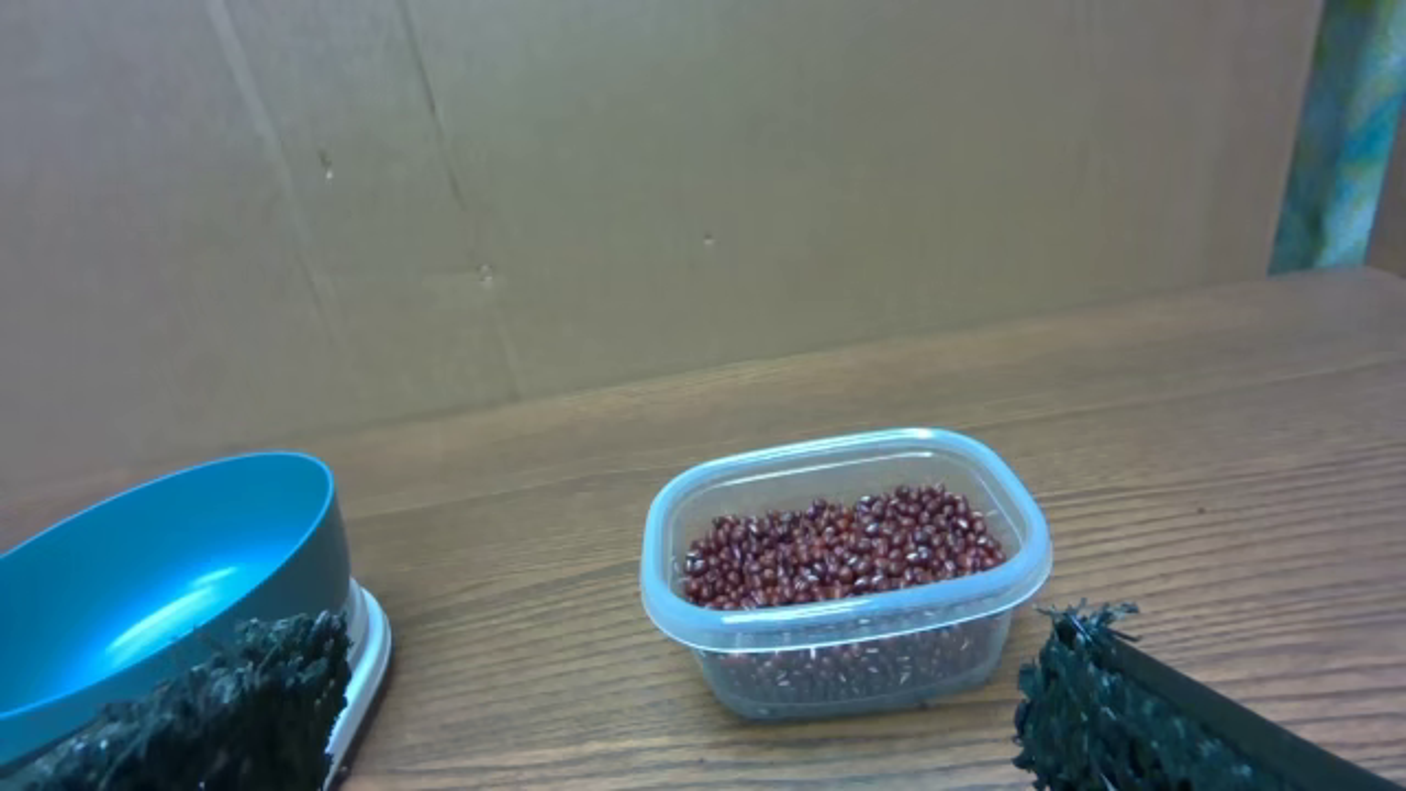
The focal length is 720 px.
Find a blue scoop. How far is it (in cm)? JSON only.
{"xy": [207, 550], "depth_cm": 38.2}
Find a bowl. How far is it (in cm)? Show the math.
Pixel: (875, 651)
Opposite edges: (645, 601), (1050, 548)
Size in the image = √((1050 − 645)² + (601 − 548)²) = 408 px
Real size ≈ 15.1 cm
Depth = focal length × real size / size in the image = 720 × 15.1 / 408 = 26.6 cm
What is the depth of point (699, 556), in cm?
33.2
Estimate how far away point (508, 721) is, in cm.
32.3
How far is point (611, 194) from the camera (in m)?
0.584
